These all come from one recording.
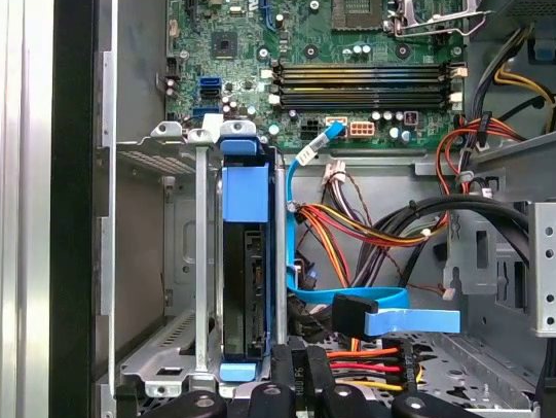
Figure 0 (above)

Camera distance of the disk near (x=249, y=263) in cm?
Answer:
19.6 cm
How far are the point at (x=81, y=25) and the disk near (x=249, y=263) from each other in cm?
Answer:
13.4 cm
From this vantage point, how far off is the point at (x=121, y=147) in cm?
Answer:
20.2 cm
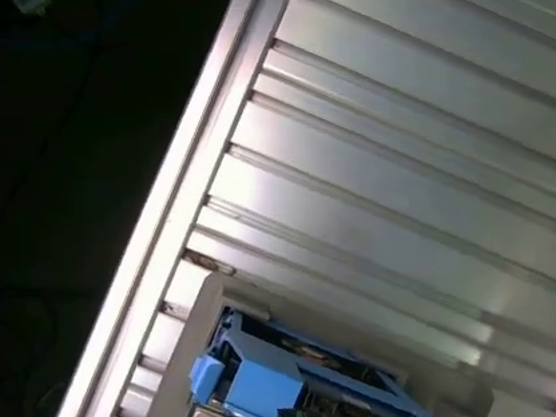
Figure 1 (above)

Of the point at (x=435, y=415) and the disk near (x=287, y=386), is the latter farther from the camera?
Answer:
No
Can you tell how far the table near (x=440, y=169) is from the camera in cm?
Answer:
37.4 cm
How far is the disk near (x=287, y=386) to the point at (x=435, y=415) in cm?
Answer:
18.7 cm
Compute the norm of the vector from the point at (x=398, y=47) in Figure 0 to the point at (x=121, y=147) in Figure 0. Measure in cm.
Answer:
24.3 cm
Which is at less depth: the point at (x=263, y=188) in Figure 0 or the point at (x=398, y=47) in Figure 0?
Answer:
The point at (x=263, y=188) in Figure 0
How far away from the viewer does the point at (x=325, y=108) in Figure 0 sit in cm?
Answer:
32.8 cm
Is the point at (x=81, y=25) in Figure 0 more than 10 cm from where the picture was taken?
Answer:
Yes
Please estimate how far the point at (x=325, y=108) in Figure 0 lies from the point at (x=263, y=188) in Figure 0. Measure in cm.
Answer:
15.9 cm
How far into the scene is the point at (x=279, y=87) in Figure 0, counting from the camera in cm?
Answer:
32.8 cm
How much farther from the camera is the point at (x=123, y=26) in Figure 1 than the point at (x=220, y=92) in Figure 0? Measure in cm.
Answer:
86.5 cm
